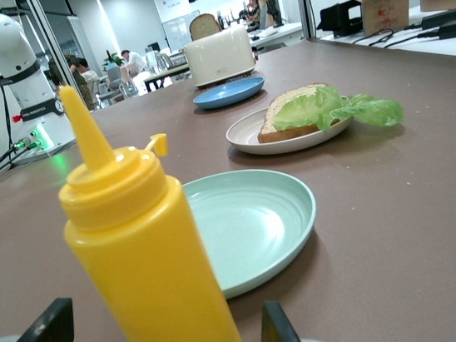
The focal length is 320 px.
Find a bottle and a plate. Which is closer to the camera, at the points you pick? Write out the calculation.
Bottle: at (131, 232), depth ≈ 10.2 cm
Plate: at (253, 214), depth ≈ 33.2 cm
Compare the depths: 10.2 < 33.2
Answer: bottle
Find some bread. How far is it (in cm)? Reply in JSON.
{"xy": [268, 134], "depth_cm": 48.6}
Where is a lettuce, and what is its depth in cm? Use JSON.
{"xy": [318, 109], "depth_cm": 45.3}
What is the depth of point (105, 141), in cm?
11.2
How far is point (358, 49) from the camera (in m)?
0.949
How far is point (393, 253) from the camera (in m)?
0.236
